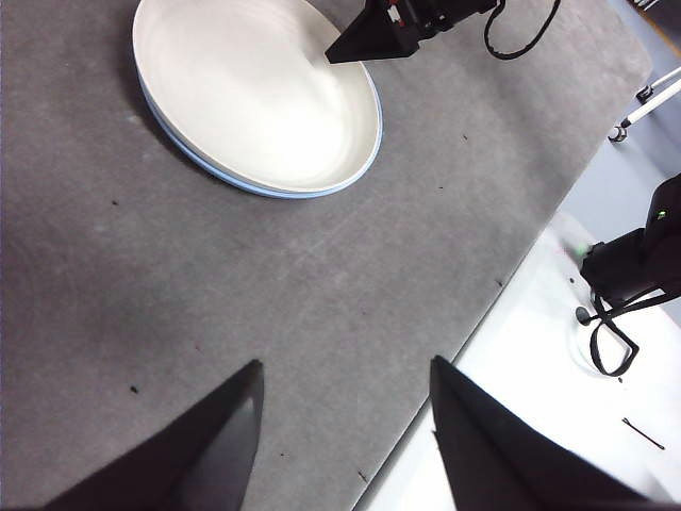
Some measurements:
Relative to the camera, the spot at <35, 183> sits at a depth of 11.8 inches.
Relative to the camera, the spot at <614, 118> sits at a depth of 26.0 inches.
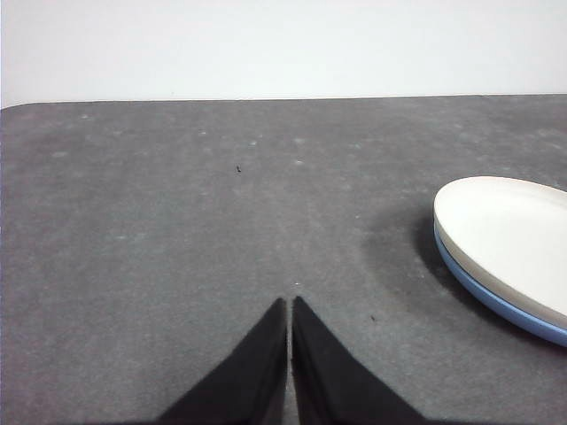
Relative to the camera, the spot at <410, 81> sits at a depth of 29.4 inches.
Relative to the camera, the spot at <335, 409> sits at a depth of 2.7 inches.
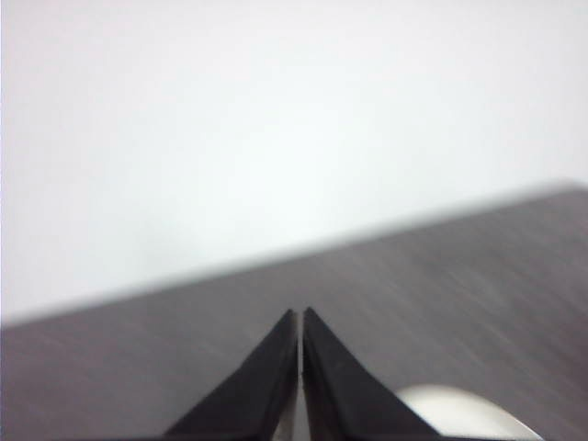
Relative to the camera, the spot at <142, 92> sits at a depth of 24.0 inches.
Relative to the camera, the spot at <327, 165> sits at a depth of 30.9 inches.
